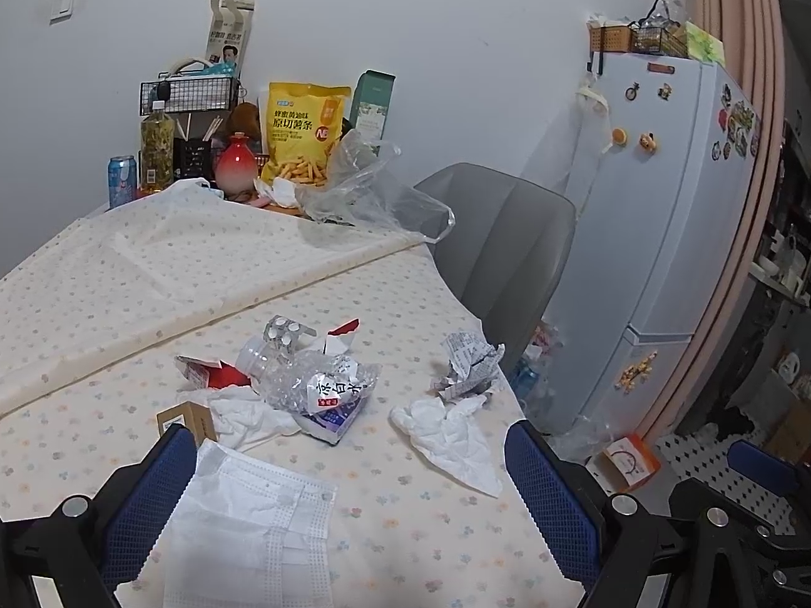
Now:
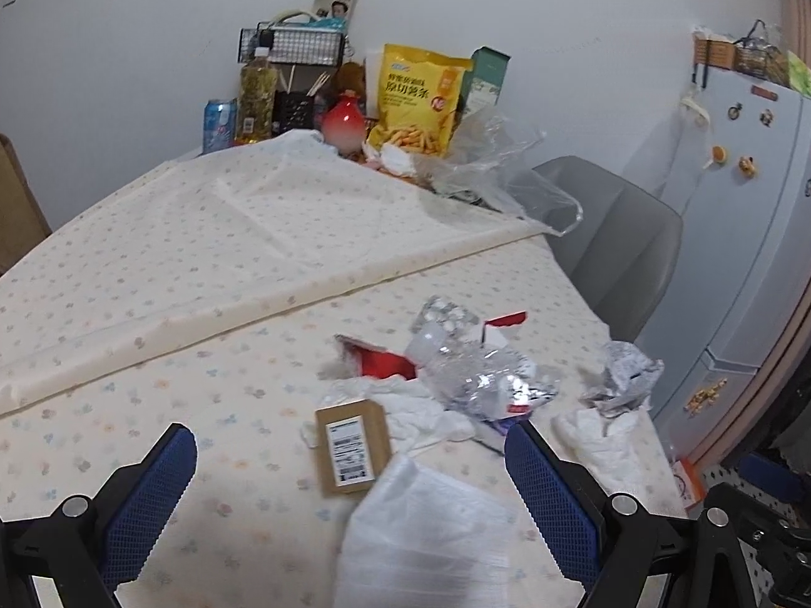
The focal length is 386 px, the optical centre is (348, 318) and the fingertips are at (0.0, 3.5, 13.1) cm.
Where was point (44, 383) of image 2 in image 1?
out of view
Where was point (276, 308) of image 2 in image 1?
[148, 341]
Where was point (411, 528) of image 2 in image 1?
[223, 498]
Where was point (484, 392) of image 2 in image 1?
[297, 391]
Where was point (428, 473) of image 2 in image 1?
[237, 456]
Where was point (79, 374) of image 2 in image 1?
[4, 406]
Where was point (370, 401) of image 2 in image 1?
[191, 404]
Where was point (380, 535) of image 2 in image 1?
[197, 503]
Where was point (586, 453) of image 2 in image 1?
[415, 438]
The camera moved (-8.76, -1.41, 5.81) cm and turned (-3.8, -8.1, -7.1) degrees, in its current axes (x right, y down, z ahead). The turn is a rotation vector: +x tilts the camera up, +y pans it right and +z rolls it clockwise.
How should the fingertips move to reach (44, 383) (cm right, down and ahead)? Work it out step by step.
Match in image 1: out of view, so can't triangulate
Depth by eye ≈ 19.4 cm
Right of the camera ≈ -20.2 cm
Down from the camera ≈ 4.3 cm
Offset = (right, down, depth) − fingertips = (-20.2, 4.3, 19.4) − (0.0, 3.5, 13.1) = (-20.2, 0.8, 6.3) cm
If I closed now, would that point be between the fingertips? no
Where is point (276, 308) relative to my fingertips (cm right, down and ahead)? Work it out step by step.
Match in image 1: (148, 341)
Lens distortion: too large to triangulate
Depth by eye ≈ 30.7 cm
Right of the camera = (x − centre x) × depth / focal length = (276 − 348) × 30.7 / 386 = -5.7 cm
Down from the camera = (y − centre y) × depth / focal length = (308 − 318) × 30.7 / 386 = -0.8 cm
Offset = (right, down, depth) − fingertips = (-5.7, -0.8, 30.7) − (0.0, 3.5, 13.1) = (-5.7, -4.3, 17.6) cm
If I closed now, would that point be between the fingertips? no
